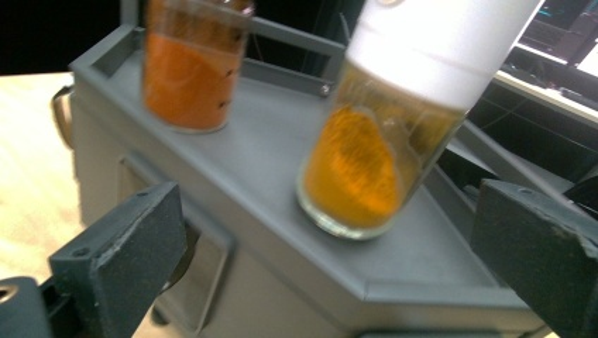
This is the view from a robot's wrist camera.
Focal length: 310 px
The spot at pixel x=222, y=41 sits 16.3 centimeters from the camera.
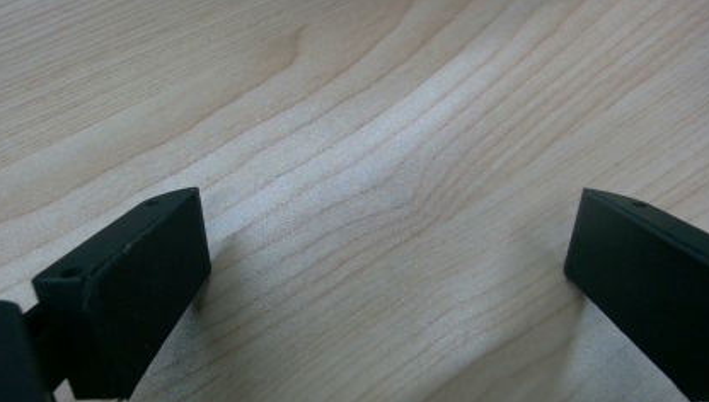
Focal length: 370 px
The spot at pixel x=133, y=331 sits 6.5 centimeters from the camera.
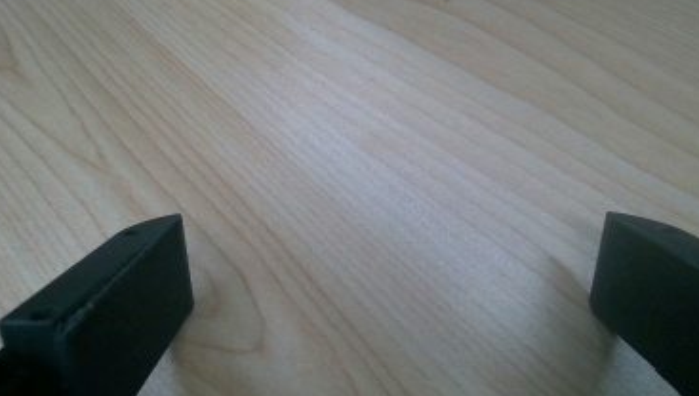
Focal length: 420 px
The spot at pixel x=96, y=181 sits 14.1 centimeters from the camera.
